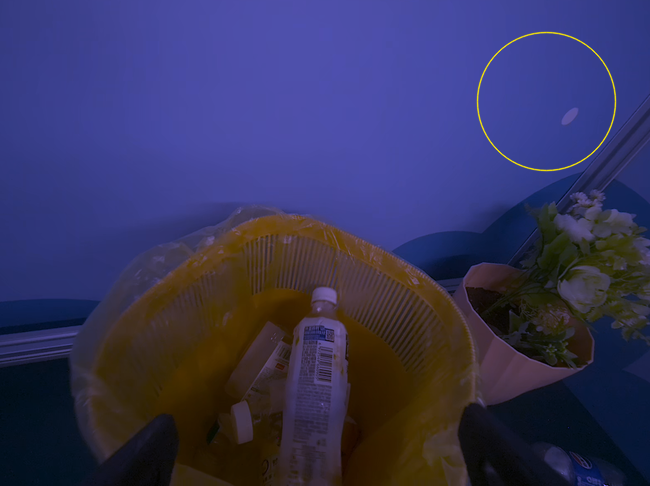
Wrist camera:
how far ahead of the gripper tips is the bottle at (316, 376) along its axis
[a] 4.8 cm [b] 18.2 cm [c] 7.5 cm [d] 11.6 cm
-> d
